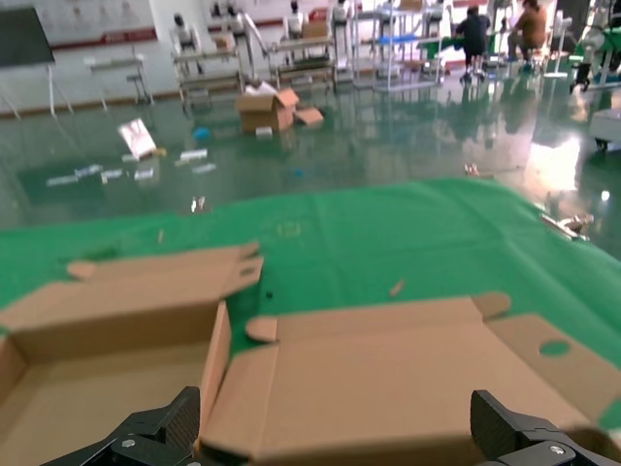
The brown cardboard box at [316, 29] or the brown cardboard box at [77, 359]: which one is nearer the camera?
The brown cardboard box at [77, 359]
